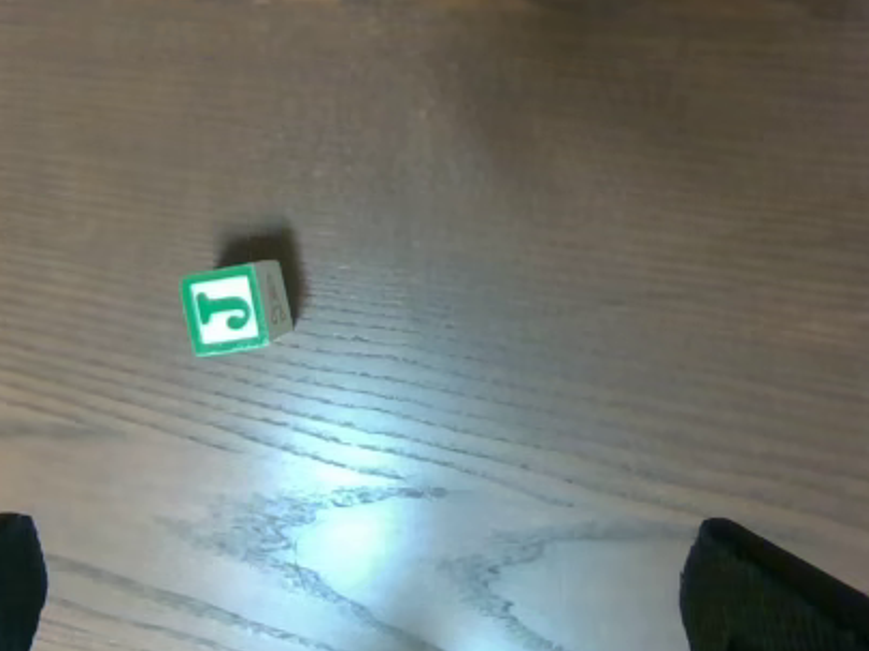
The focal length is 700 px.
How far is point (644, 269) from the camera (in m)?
0.249
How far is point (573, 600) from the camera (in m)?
0.268
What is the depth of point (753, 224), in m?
0.241
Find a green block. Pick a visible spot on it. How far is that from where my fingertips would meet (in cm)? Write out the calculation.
Where the fingertips would meet: pixel (348, 553), depth ≈ 9.5 cm
Green block: pixel (237, 314), depth ≈ 24.7 cm
Forward = object depth − fingertip depth = 24.7 − 9.5 = 15.2 cm
Right of the fingertips ≈ -4.0 cm
Down from the fingertips ≈ -3.1 cm
Straight-line distance = √(forward² + right² + down²) = √(15.2² + (-4.0)² + (-3.1)²) = 16.0 cm
